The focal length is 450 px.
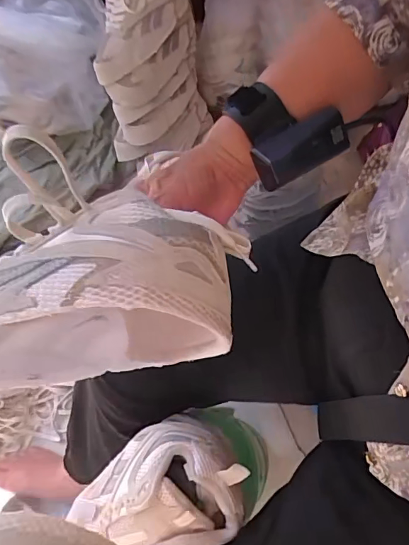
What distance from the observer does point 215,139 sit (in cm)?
34.5

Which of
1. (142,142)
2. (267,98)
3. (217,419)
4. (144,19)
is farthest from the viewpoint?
(142,142)

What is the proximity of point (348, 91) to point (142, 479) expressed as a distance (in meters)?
0.381

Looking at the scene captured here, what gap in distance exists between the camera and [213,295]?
0.798 feet

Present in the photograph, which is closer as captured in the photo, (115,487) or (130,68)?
(115,487)

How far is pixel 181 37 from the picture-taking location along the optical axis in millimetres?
847

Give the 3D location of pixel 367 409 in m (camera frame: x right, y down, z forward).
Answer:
(0.118, 0.099, 0.314)

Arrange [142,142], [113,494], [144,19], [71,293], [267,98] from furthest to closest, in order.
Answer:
1. [142,142]
2. [144,19]
3. [113,494]
4. [267,98]
5. [71,293]

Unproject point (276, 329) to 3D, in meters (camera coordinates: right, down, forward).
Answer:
(0.085, 0.067, 0.519)

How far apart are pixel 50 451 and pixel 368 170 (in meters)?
0.725

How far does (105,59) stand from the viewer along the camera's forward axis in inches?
32.60

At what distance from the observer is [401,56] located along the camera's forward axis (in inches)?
12.79

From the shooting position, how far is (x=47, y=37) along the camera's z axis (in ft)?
3.351

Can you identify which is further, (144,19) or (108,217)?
(144,19)

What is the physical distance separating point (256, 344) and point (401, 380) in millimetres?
245

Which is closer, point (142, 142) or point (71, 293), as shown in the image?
point (71, 293)

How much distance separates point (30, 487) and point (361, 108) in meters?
0.740

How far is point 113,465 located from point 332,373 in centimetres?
26.8

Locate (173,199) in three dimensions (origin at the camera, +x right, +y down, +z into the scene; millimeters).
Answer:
(-21, -52, 332)

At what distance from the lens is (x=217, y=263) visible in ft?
0.840

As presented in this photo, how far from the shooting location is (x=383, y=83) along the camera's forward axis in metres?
0.340

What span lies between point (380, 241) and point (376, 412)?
121 mm

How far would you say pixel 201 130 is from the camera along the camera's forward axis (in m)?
0.951
